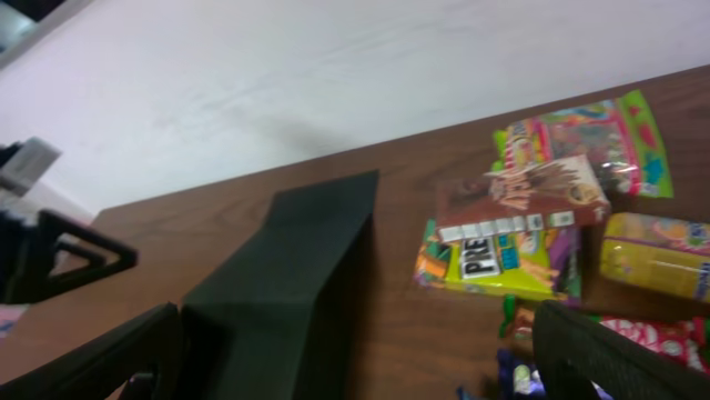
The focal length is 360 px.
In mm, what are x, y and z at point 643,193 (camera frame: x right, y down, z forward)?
(278, -4, 338)

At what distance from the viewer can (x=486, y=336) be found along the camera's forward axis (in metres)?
0.33

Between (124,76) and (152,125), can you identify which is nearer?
(124,76)

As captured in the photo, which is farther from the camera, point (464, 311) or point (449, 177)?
point (449, 177)

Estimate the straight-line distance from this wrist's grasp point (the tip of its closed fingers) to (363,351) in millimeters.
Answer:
305

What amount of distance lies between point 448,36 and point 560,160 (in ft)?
0.71

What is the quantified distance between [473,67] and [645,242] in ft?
1.01

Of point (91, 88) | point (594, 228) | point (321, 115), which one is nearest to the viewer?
point (594, 228)

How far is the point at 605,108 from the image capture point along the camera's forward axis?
1.309 feet

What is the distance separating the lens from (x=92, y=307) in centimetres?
68.3

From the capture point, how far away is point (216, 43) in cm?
55.3

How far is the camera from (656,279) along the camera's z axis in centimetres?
26.5

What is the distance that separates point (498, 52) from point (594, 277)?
0.970 feet

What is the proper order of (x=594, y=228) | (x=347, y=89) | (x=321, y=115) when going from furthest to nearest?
1. (x=321, y=115)
2. (x=347, y=89)
3. (x=594, y=228)

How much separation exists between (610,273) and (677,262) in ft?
0.14

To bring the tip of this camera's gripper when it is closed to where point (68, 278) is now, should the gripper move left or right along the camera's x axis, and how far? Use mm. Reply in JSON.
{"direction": "left", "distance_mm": 214}

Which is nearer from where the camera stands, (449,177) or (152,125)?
(449,177)

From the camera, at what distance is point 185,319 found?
427 mm

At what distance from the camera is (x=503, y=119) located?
487 millimetres

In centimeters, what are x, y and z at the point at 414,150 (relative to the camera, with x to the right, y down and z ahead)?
(9.2, -7.1, 53.2)

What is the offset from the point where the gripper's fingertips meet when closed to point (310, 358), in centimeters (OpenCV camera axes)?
(-3.7, 10.7, 22.5)

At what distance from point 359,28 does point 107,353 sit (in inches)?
19.27

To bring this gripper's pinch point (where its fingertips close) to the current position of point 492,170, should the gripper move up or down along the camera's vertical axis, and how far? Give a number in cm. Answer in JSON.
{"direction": "up", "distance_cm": 6.7}

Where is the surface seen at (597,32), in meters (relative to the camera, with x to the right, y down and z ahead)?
(0.285, -0.192, 0.413)

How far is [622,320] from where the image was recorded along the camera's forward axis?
26.8 centimetres

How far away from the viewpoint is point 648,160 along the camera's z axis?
34.8 cm

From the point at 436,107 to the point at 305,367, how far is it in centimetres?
40.3
